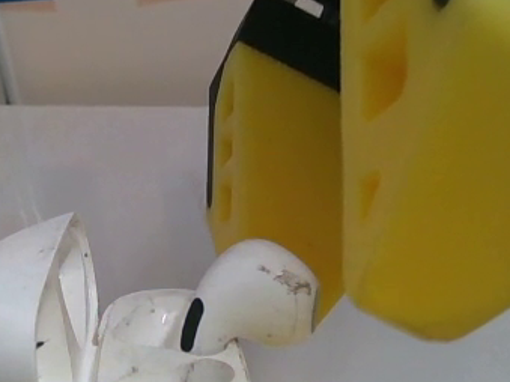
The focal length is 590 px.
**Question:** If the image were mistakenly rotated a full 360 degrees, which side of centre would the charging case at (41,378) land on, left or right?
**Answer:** left

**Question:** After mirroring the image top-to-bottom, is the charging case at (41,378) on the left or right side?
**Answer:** left

